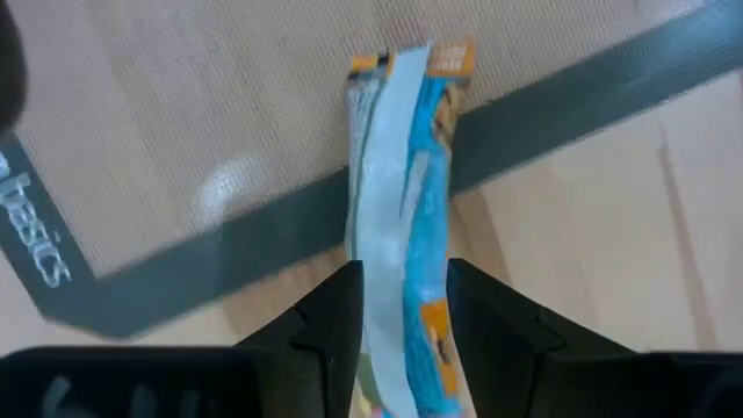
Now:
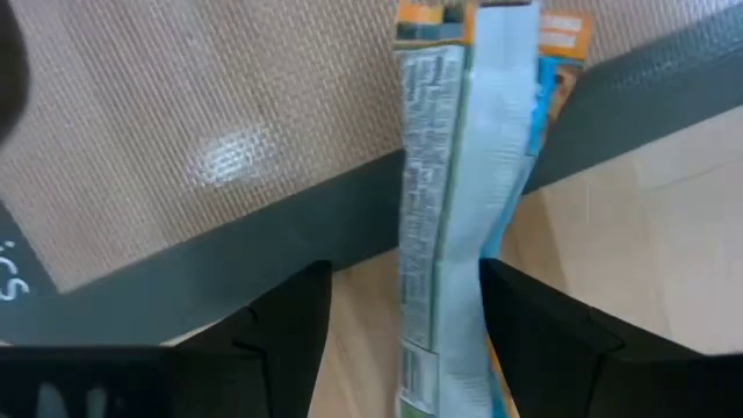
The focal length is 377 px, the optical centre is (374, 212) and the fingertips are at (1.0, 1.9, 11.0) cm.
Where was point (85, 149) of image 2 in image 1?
[120, 157]
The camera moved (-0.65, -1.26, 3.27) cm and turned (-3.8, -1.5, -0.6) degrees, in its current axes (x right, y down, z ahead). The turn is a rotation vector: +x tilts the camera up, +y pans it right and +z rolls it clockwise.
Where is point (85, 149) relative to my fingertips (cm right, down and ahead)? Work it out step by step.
In image 1: (120, 157)
Lens distortion: small
With the camera's turn undone = (120, 157) rotated by (3.8, 1.5, 0.6) degrees = (132, 130)
Parallax in x = 132 − 85 = 47 px
Pixels from centre = 132 − 374 = -242 px
Depth = (focal length × move right − pixels from centre × move ahead) / parallax = (377 × (-0.65) − (-242) × 3.27) / 47 = (-245.05 − (-791.34)) / 47 = 546.29 / 47 = 11.6 cm
Right of the camera = (x − centre x) × depth / focal length = (85 − 374) × 11.6 / 377 = -8.9 cm
Down from the camera = (y − centre y) × depth / focal length = (149 − 212) × 11.6 / 377 = -1.9 cm
Offset = (right, down, depth) − fingertips = (-8.9, -1.9, 11.6) − (1.0, 1.9, 11.0) = (-9.9, -3.8, 0.6) cm
Would the fingertips close on that exact spot? no
